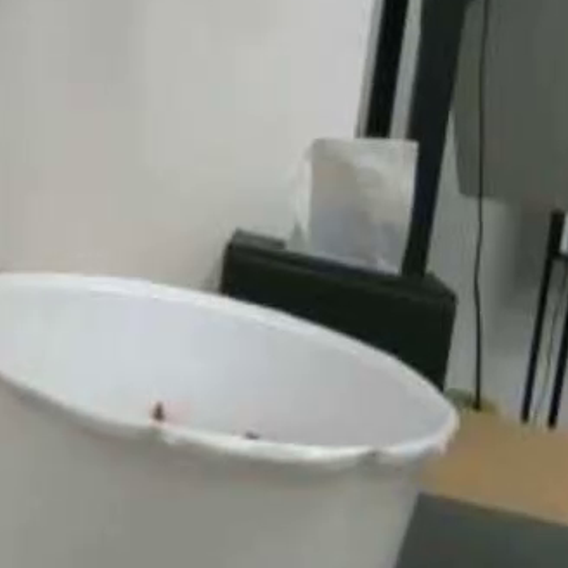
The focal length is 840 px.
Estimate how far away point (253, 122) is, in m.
0.83
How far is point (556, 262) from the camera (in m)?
2.79
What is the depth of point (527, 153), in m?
1.93
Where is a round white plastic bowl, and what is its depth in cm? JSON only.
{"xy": [180, 490], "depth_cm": 27.7}
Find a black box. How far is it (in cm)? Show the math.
Location: (393, 314)
Opposite edges: (230, 242), (451, 338)
Apparent size = √((451 - 230)² + (338 - 242)²) = 241 px
Physical size ≈ 19.7 cm
Depth = focal length · physical size / apparent size = 840 · 19.7 / 241 = 68.7 cm
